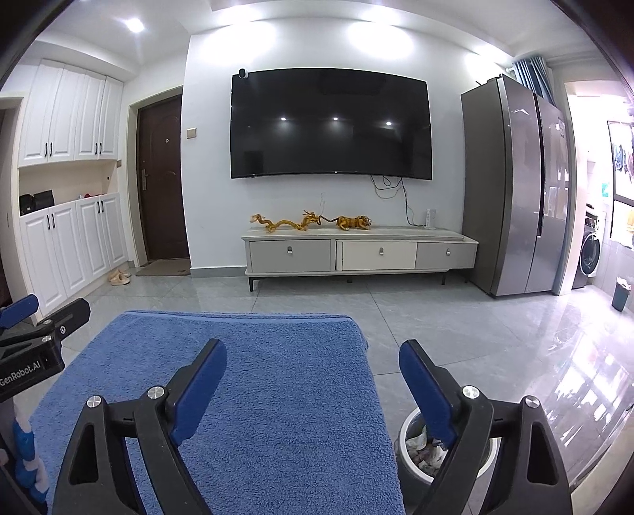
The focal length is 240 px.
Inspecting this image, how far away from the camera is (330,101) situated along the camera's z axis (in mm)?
1464

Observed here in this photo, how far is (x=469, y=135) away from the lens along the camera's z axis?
1511 millimetres

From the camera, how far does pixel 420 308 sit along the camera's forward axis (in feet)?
4.89

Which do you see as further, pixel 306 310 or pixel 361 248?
pixel 361 248

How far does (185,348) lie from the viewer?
1.340ft

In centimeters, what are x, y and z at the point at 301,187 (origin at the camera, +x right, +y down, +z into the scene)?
(-8.6, -66.5, 174.9)

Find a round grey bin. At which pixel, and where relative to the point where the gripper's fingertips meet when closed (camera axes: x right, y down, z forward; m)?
[408, 460], offset (0.194, 0.338, 0.236)

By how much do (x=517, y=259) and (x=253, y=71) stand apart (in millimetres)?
2503

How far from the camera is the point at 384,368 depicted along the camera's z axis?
3.256ft

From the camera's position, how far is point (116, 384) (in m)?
0.29

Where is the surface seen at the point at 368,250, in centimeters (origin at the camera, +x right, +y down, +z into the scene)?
(38.8, -18.2, 167.3)

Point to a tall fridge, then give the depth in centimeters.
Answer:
(511, 190), 118.8 centimeters

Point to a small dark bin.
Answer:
(620, 293)

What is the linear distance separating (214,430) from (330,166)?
1748 mm

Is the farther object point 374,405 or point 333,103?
point 333,103

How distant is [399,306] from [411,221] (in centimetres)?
78.3

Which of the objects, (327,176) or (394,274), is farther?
(394,274)

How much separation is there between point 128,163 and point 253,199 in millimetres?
1803

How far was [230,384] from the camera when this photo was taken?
0.34 metres

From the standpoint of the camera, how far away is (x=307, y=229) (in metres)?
1.74
